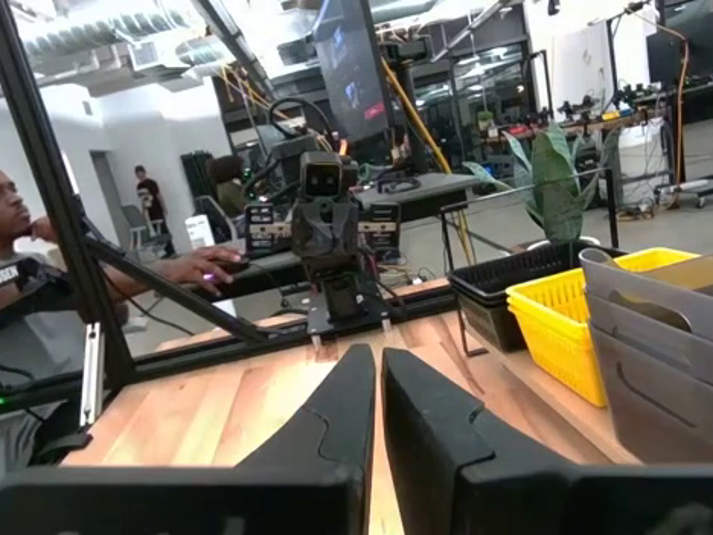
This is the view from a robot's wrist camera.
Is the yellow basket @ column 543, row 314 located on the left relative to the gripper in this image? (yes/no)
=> no
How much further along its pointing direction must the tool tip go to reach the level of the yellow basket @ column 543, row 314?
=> approximately 0.259m
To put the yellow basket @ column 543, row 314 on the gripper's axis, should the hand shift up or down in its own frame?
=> down
